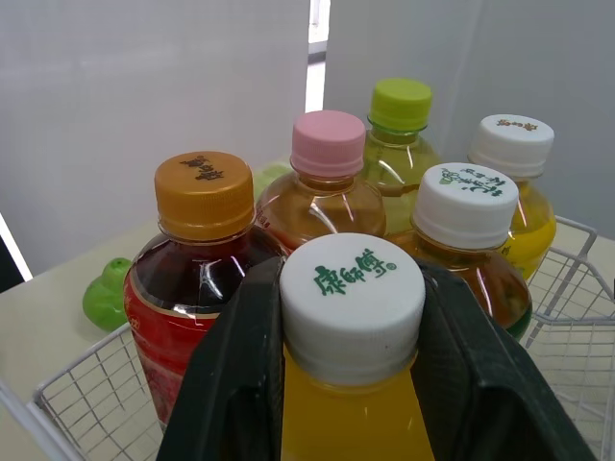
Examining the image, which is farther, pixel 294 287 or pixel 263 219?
pixel 263 219

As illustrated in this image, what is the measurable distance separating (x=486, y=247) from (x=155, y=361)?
123 millimetres

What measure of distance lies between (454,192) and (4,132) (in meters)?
0.63

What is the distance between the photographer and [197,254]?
0.13m

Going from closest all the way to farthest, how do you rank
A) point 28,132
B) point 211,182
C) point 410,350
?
point 410,350 < point 211,182 < point 28,132

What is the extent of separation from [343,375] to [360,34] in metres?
0.90

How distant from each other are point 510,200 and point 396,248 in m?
0.05

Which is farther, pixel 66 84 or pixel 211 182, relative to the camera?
pixel 66 84

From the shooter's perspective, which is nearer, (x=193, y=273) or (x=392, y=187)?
(x=193, y=273)

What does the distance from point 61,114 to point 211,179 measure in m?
0.58

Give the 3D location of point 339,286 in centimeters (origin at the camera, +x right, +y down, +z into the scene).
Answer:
(0.6, 1.2, 8.0)

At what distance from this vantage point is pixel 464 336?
65 millimetres

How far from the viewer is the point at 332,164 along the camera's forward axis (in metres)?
0.15

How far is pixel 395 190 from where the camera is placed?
0.21m

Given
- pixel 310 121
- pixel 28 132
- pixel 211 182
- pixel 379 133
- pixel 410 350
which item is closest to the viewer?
pixel 410 350

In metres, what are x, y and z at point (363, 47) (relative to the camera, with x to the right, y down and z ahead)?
(0.123, -0.412, 0.848)

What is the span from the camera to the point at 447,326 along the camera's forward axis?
0.223ft

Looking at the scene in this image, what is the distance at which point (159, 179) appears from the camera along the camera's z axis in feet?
0.39

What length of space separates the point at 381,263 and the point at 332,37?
91.8cm

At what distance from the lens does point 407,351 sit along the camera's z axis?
7.8 centimetres

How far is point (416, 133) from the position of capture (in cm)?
20.2

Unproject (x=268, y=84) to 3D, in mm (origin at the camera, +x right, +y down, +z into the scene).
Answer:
(-91, -329, 848)

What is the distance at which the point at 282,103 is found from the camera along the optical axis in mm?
902
